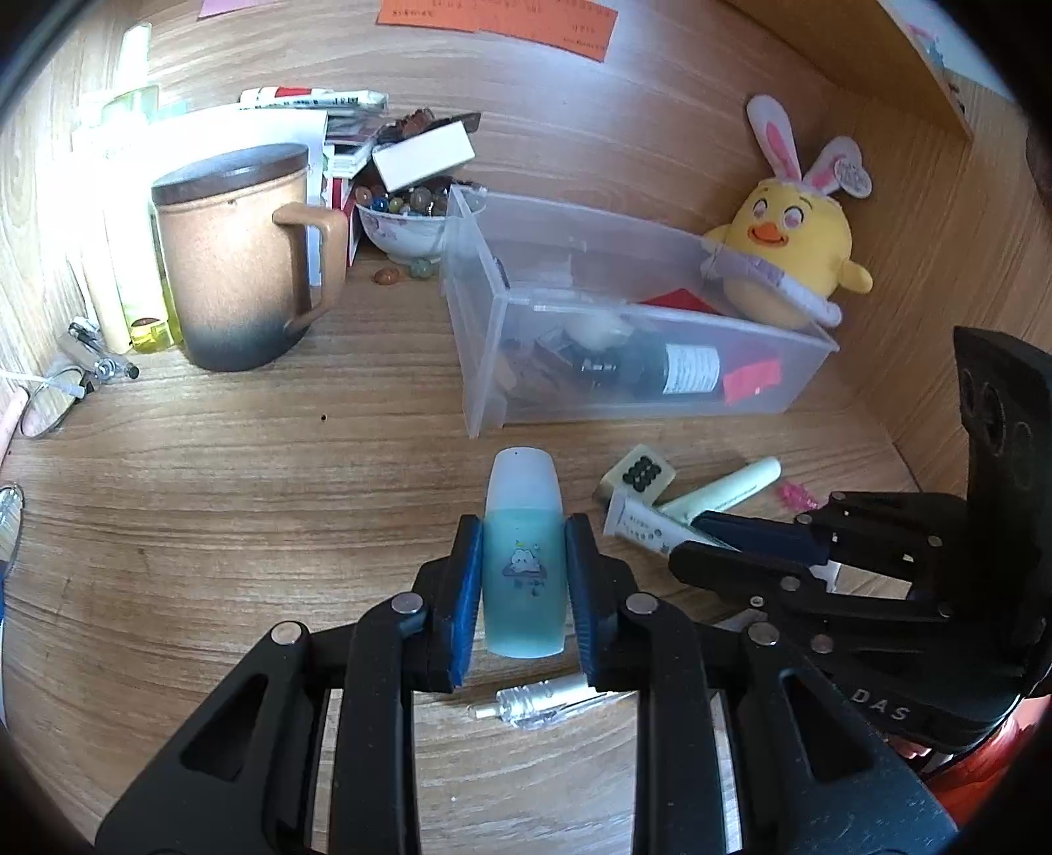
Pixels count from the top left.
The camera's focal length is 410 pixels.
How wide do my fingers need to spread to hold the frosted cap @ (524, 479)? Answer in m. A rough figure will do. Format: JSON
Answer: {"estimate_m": 0.02}
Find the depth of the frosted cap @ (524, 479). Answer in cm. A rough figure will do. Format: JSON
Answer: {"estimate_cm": 13}
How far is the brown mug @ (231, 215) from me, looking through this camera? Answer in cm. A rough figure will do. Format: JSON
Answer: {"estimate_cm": 12}
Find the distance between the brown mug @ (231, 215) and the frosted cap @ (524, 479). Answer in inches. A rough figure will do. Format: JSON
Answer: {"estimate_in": 7}
